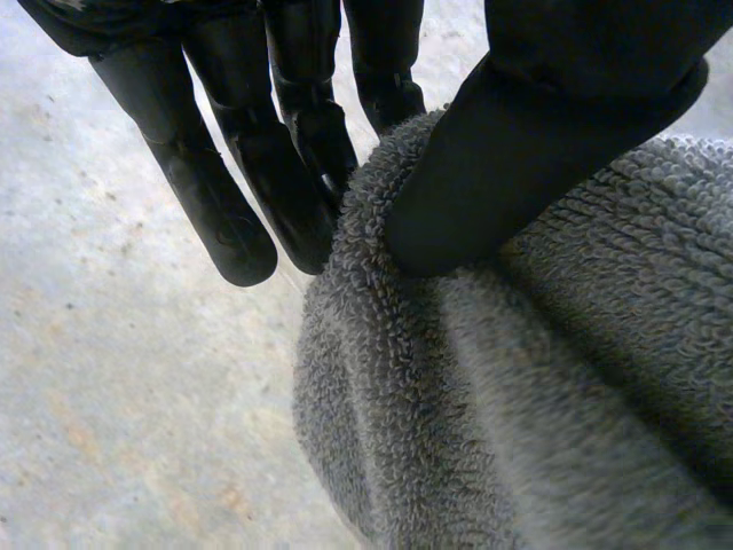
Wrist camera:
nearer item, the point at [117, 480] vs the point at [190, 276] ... the point at [117, 480]
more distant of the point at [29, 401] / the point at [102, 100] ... the point at [102, 100]
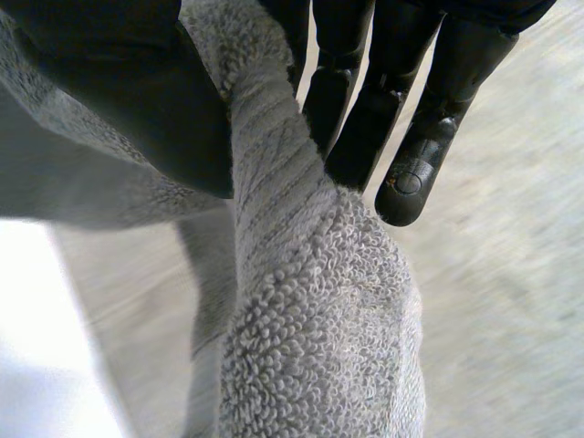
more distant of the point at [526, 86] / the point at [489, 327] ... the point at [526, 86]
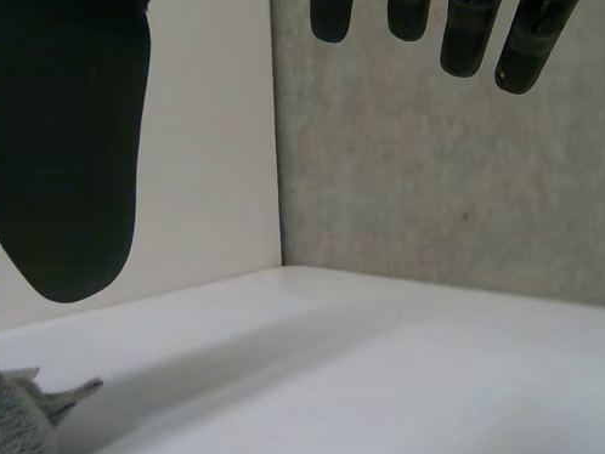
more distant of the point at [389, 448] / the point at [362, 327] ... the point at [362, 327]
